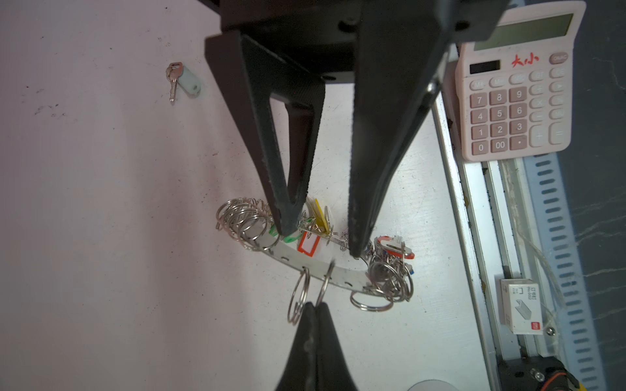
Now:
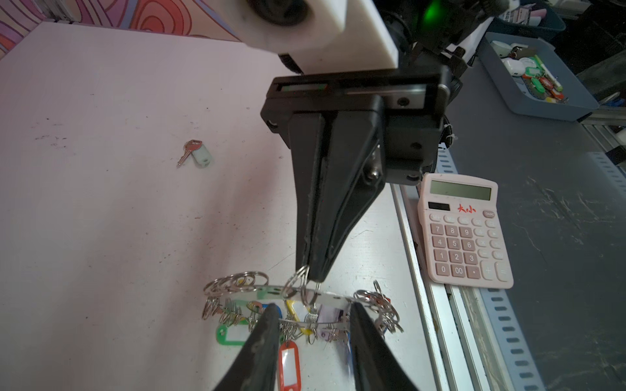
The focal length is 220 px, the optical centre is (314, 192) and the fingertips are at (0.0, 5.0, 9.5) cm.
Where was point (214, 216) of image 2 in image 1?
[229, 148]
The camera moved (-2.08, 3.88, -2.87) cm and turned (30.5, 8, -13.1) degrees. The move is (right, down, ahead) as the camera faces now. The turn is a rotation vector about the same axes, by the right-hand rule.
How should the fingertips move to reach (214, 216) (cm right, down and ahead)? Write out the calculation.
Match in image 1: (229, 148)
Lens distortion: small, but non-square pixels can throw off triangulation
Depth ≈ 30.9 cm
Right of the camera ≈ -14.0 cm
Down from the camera ≈ 3.1 cm
Offset = (right, down, depth) - fingertips = (-14.0, 3.1, 30.9) - (0.0, 5.0, 9.5) = (-14.0, -1.9, 21.4) cm
Between the fingers? no
